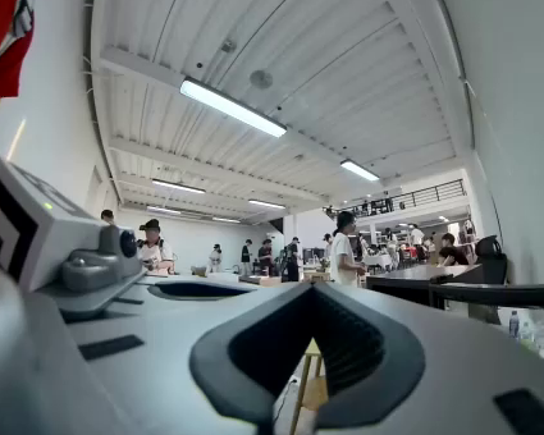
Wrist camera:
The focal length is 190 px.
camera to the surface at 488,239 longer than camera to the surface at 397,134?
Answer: no
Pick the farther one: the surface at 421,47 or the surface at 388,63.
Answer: surface at 388,63
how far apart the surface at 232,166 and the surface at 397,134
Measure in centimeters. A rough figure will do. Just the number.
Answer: 314
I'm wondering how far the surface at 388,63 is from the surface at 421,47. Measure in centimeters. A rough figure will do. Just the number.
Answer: 38
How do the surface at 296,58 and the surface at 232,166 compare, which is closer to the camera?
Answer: surface at 296,58
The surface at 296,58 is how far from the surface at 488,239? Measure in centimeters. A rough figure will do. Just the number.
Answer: 230
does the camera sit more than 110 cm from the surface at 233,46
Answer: yes
